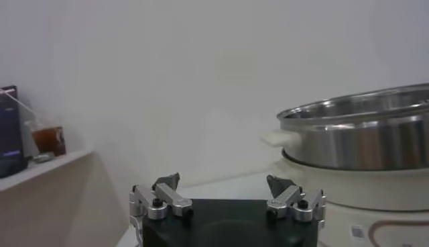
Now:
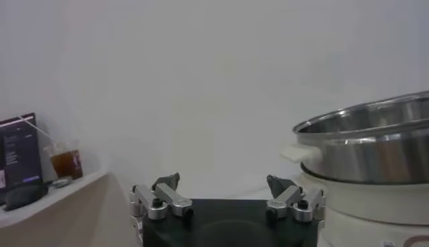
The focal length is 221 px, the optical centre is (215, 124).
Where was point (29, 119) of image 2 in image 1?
[10, 92]
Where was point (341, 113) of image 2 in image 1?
[326, 103]
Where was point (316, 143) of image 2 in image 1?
[297, 129]
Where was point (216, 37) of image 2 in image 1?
[209, 20]
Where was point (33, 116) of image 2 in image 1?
[14, 89]
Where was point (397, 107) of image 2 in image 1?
[379, 100]
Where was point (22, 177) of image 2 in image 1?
[1, 151]
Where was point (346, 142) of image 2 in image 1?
[326, 128]
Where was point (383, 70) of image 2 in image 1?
[372, 65]
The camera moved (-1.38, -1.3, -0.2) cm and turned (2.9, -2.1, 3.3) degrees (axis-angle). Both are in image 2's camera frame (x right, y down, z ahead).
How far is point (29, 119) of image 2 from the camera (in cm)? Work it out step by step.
In image 1: (10, 92)
Lens distortion: small
With the camera's turn undone = (10, 92) rotated by (-2.9, 2.1, -3.3) degrees = (24, 115)
Disparity in x = 24 − 29 = -5 px, too small to triangulate
Depth by eye ≈ 74.7 cm
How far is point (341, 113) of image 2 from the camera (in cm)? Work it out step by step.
In image 1: (326, 103)
Lens distortion: small
With the camera's turn undone = (326, 103) rotated by (-2.9, 2.1, -3.3) degrees = (335, 107)
Disparity in x = 335 − 341 = -6 px, too small to triangulate
Depth by eye ≈ 51.7 cm
